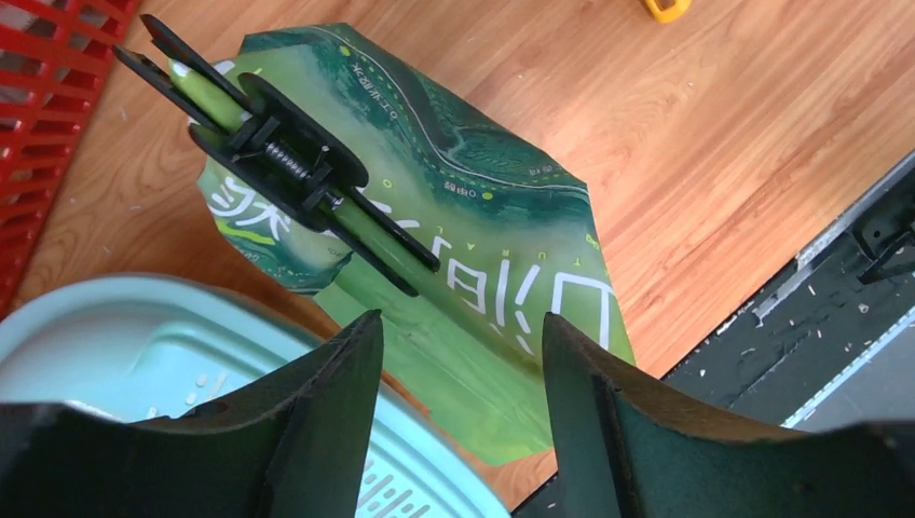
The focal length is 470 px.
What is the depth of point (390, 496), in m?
0.254
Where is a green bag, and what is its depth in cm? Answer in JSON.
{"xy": [464, 216], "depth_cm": 18.9}
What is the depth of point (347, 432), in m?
0.103
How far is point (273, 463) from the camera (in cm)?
6.3
